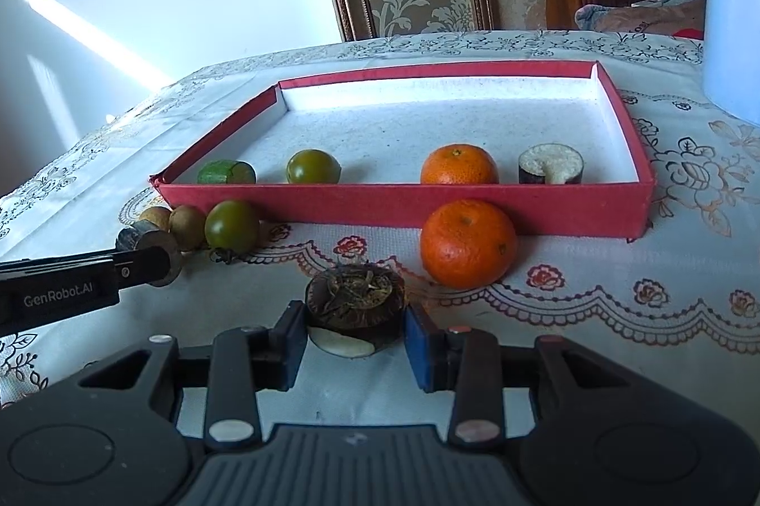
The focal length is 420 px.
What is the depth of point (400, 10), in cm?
94.7
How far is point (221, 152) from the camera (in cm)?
35.4
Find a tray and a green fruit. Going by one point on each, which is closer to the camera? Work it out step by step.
Tray: at (381, 120), depth ≈ 36.3 cm
Green fruit: at (309, 166), depth ≈ 26.2 cm
Compare the depths: 26.2 < 36.3
Answer: green fruit
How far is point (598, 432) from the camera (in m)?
0.050
